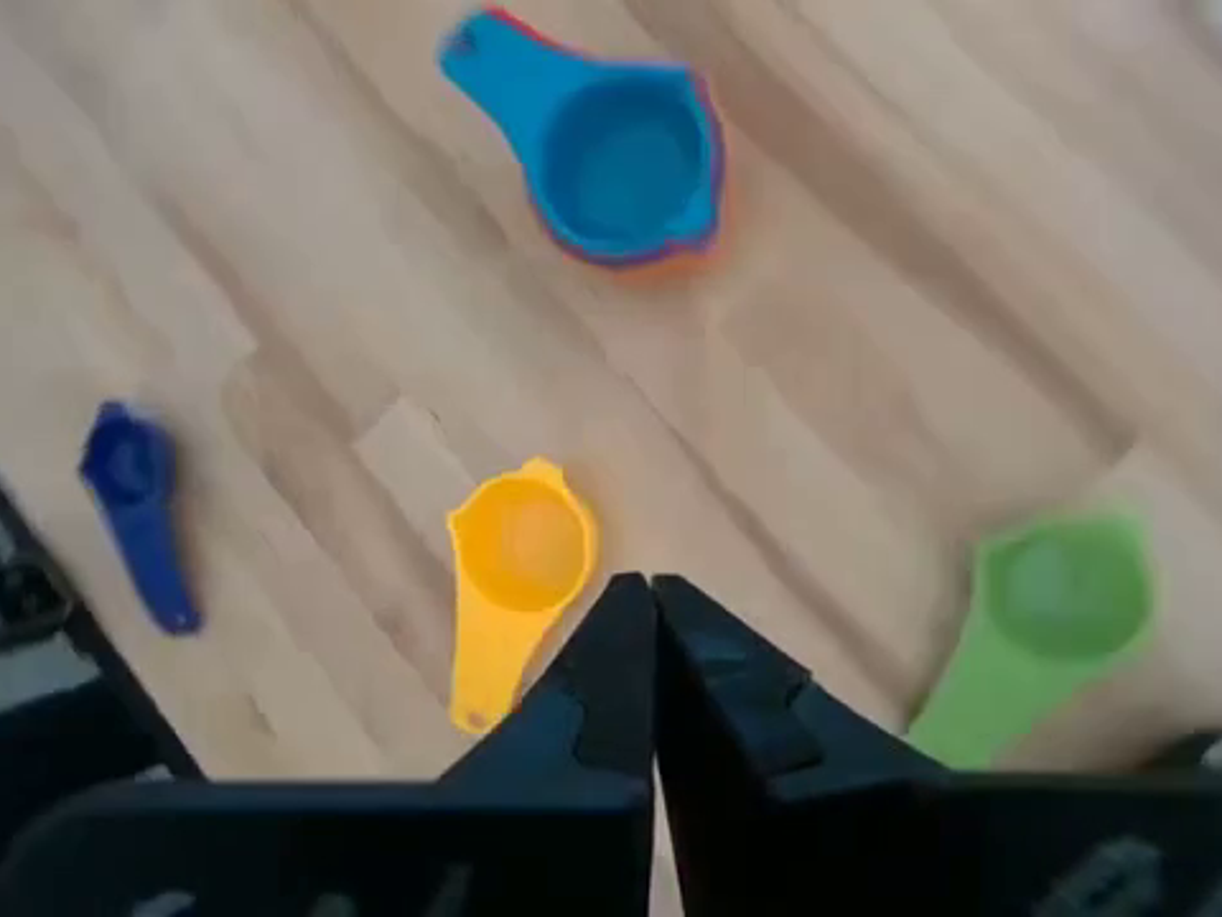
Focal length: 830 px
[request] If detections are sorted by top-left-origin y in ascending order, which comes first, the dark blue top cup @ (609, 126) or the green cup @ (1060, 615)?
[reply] The dark blue top cup
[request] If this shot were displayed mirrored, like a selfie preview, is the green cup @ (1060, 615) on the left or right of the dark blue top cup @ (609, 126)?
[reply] Left
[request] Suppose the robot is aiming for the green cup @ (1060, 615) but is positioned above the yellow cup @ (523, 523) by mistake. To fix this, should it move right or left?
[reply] Right
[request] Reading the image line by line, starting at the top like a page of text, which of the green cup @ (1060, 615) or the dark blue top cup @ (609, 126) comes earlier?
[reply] The dark blue top cup
